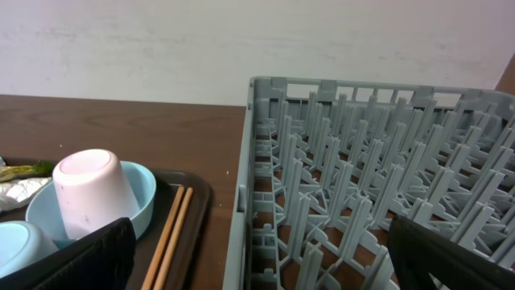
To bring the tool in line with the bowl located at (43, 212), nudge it left.
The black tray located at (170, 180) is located 30 cm from the end effector's fingertips.
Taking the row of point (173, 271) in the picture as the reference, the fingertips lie above it.
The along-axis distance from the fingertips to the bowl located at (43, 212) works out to 14 cm.
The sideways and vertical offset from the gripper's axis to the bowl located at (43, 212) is 22 cm to the left and 10 cm down.
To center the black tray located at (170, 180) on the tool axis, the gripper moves 12 cm to the left and 13 cm down.
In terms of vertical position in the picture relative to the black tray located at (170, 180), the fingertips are further down.
